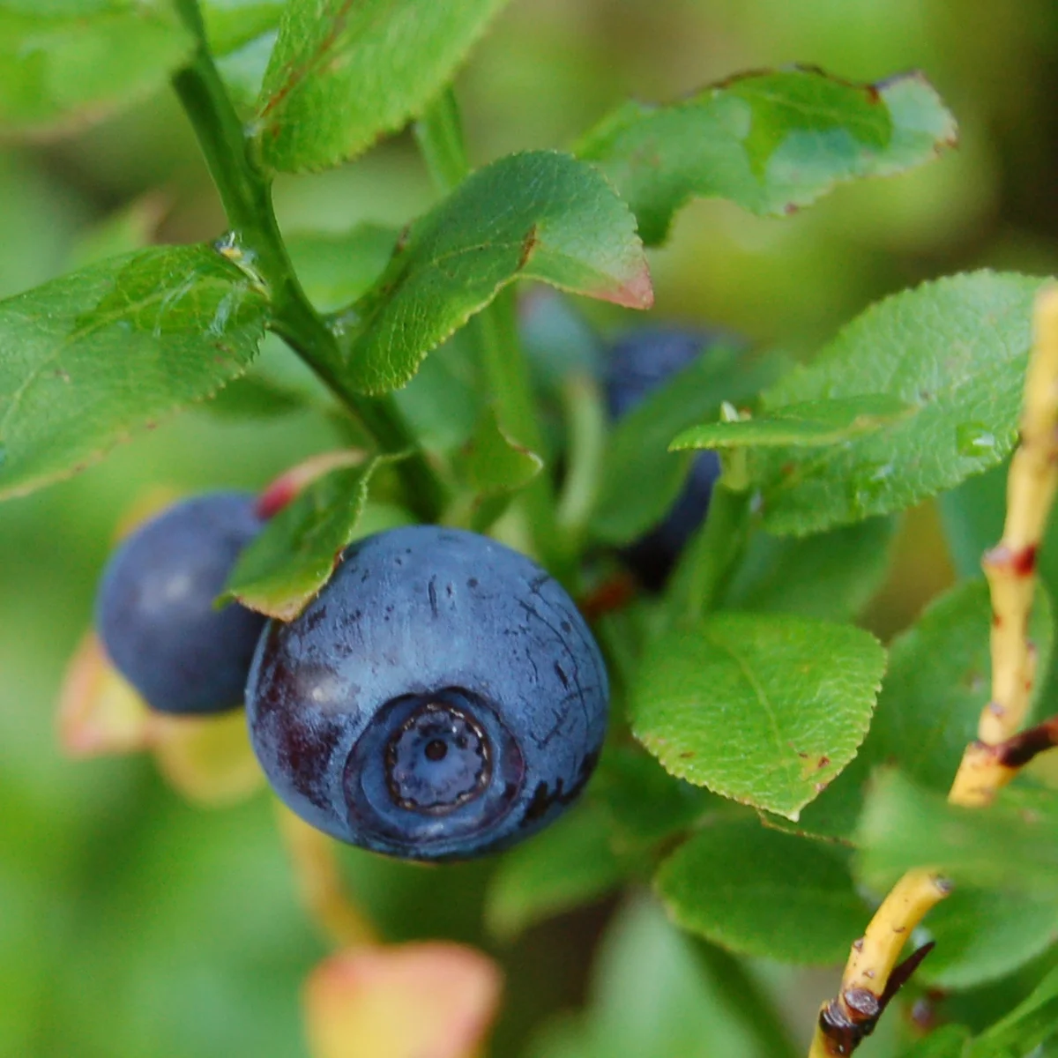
Q1. What's the depth of the green leaf at (767, 141) in this frame in centimeters? Reply in plain English.
A1. It's about 6 cm away.

